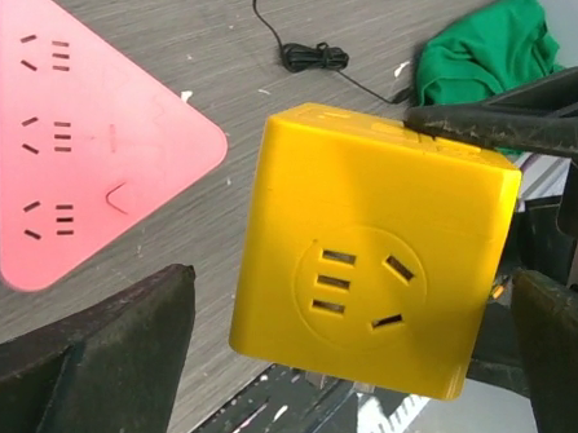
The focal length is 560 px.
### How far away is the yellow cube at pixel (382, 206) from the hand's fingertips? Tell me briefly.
Around 0.034 metres to the yellow cube.

